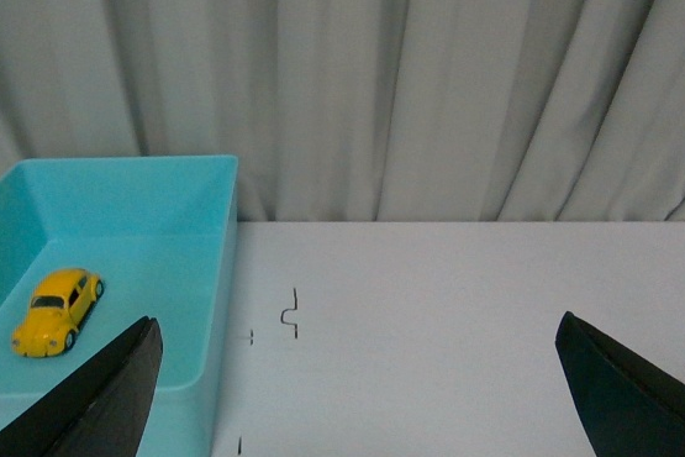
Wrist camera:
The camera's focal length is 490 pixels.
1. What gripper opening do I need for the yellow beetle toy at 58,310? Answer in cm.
4.5 cm
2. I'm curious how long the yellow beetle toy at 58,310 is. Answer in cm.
8.5 cm
